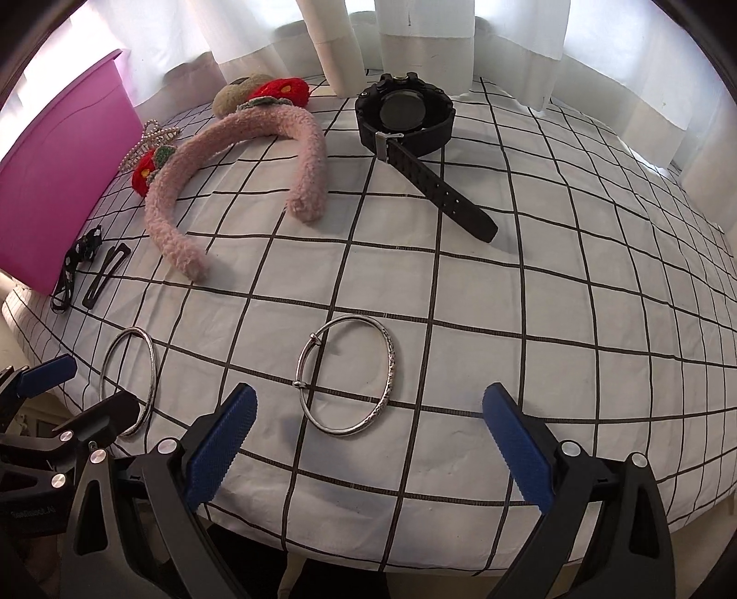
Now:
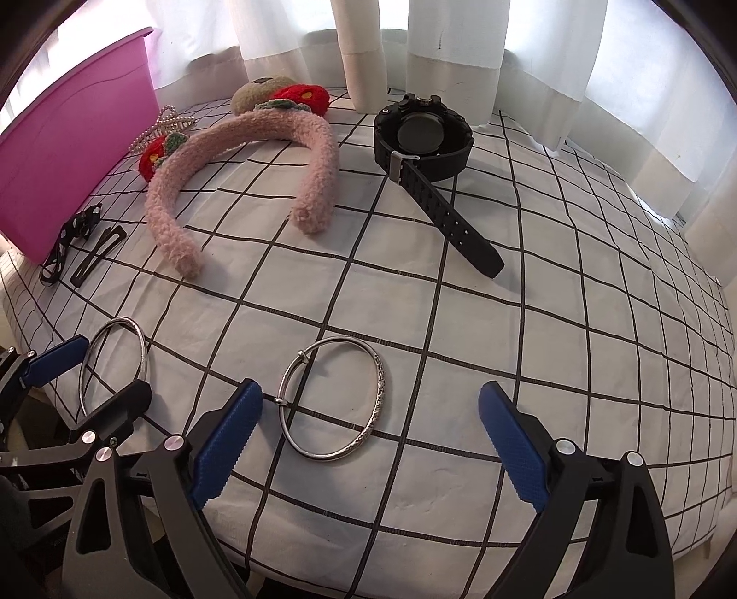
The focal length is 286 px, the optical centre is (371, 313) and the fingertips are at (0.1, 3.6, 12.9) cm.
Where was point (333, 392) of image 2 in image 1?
[347, 368]
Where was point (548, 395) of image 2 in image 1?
[556, 350]
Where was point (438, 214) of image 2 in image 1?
[428, 186]
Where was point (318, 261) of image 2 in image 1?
[319, 247]
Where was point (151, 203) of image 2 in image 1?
[151, 217]
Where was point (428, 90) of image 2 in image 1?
[404, 67]
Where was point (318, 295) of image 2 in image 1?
[323, 279]
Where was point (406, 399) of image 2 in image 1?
[417, 367]
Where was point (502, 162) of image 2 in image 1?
[488, 128]
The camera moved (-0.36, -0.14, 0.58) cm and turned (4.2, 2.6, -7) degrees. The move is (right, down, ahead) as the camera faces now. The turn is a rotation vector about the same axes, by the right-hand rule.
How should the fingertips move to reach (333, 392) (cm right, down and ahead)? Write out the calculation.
Same point in image 1: (347, 368)
Lens distortion: small
Without the rotation = (347, 368) rotated by (-4.2, -2.6, 7) degrees = (325, 386)
Disparity in x = 325 - 333 = -8 px, too small to triangulate
Depth by eye ≈ 11.5 cm
Right of the camera = (x - centre x) * depth / focal length = (333 - 371) * 11.5 / 286 = -1.5 cm
Down from the camera = (y - centre y) * depth / focal length = (392 - 313) * 11.5 / 286 = 3.2 cm
Offset = (right, down, depth) - fingertips = (-1.5, 3.2, 11.5) - (0.1, 3.6, 12.9) = (-1.6, -0.4, -1.4) cm
Between the fingers? yes
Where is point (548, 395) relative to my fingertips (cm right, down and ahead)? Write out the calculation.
Same point in image 1: (556, 350)
Lens distortion: too large to triangulate
Depth by eye ≈ 11.3 cm
Right of the camera ≈ 8.5 cm
Down from the camera ≈ 3.9 cm
Offset = (right, down, depth) - fingertips = (8.5, 3.9, 11.3) - (0.1, 3.6, 12.9) = (8.4, 0.3, -1.6) cm
Between the fingers? no
